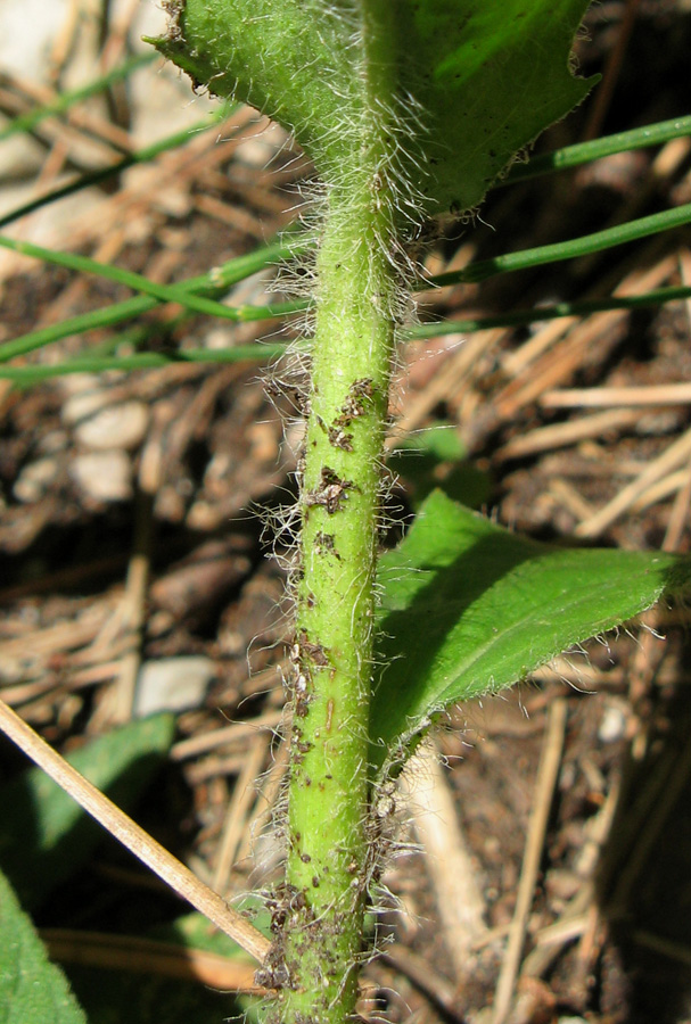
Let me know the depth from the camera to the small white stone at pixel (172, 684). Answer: 13.1 centimetres.
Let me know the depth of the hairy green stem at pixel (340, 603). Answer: 8.7 centimetres.
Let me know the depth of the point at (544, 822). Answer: 12.0 centimetres.
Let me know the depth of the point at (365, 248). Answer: 8.7 centimetres.
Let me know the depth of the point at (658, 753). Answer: 12.0 centimetres.
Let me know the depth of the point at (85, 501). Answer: 14.2 centimetres.
